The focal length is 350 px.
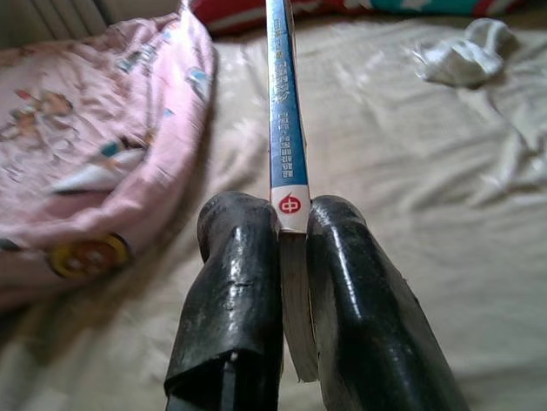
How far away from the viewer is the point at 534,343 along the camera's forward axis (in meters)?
0.263

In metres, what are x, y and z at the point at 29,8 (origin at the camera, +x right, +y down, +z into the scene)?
(-0.843, -0.680, 1.177)

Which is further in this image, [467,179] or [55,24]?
[55,24]

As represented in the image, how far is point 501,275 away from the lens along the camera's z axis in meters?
0.309

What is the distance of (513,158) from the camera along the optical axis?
41.7 cm

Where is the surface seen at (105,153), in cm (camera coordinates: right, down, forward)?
(-25.4, -7.8, 51.7)

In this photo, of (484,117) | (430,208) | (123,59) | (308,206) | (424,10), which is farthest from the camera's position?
(123,59)

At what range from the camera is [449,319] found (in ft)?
0.951

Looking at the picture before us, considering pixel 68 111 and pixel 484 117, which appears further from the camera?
pixel 68 111

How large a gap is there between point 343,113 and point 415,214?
24.7 centimetres

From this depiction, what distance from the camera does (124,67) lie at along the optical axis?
2.769 ft

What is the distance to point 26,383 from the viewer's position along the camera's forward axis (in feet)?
1.022

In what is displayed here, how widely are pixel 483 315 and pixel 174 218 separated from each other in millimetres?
345

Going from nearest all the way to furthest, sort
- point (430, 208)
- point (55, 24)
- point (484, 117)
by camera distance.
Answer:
1. point (430, 208)
2. point (484, 117)
3. point (55, 24)

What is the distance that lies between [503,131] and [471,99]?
0.093 meters

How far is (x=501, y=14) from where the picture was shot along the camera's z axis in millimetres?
680

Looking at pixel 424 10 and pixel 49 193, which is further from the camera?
pixel 424 10

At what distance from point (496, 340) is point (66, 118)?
2.639 feet

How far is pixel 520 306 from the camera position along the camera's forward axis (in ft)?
0.938

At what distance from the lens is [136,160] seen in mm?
495

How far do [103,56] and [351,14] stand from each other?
683 millimetres

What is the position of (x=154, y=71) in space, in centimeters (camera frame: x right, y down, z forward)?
(-26.7, -29.8, 76.4)

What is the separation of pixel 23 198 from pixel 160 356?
1.240 ft
